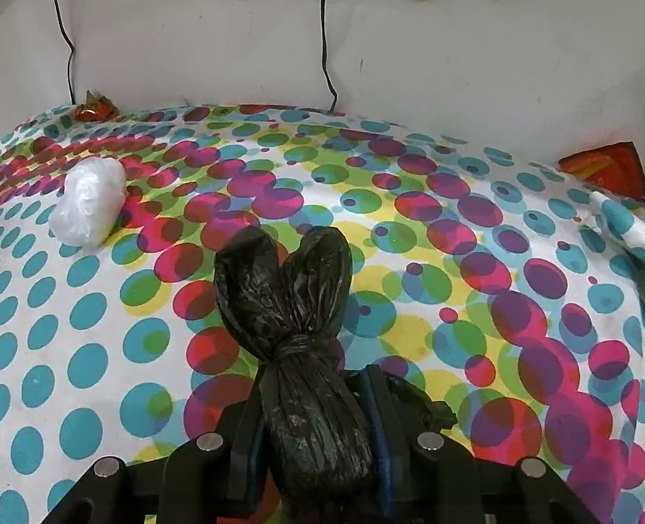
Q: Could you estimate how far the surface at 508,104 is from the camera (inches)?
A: That's 9.0 in.
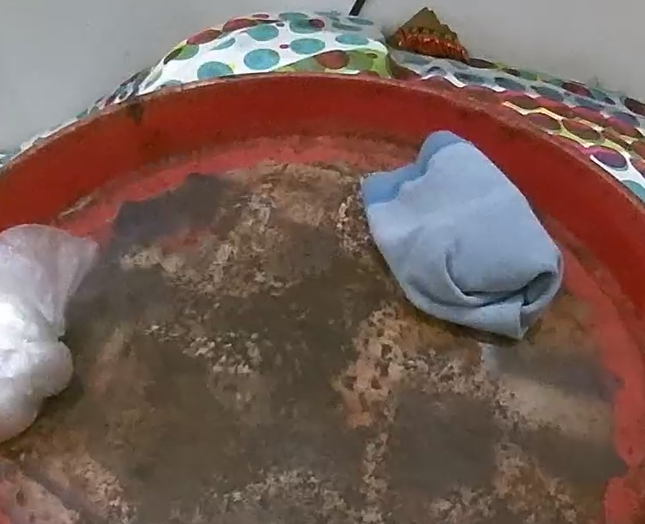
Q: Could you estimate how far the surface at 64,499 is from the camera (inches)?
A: That's 5.5 in.
